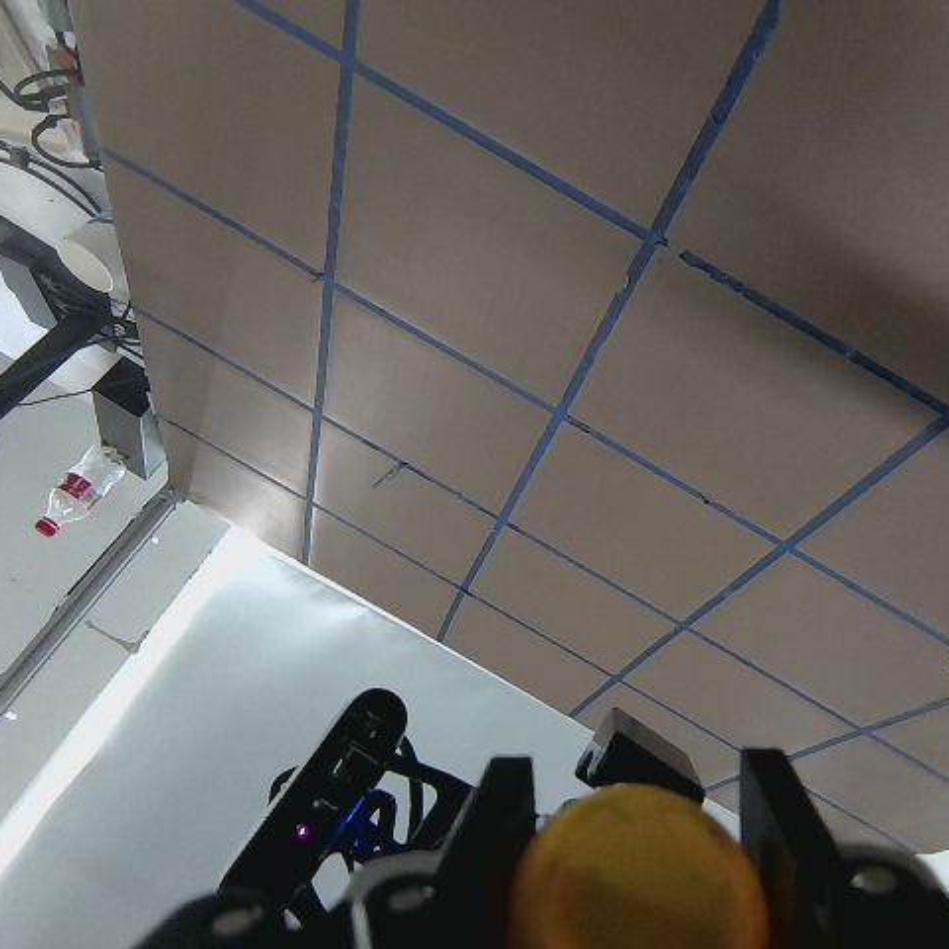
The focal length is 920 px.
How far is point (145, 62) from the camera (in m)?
0.710
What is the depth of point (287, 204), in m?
0.770
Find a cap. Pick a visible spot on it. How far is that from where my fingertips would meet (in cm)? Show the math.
Where the fingertips would meet: at (631, 805), depth ~ 16.0 cm
Cap: at (639, 878), depth ~ 12.3 cm
Ahead = object depth - fingertip depth = 12.3 - 16.0 = -3.7 cm
Right of the fingertips ~ -0.2 cm
Down from the fingertips ~ -0.3 cm
Distance = sqrt(ahead**2 + right**2 + down**2) = sqrt((-3.7)**2 + (-0.2)**2 + (-0.3)**2) = 3.7 cm
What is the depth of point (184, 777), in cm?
240.6
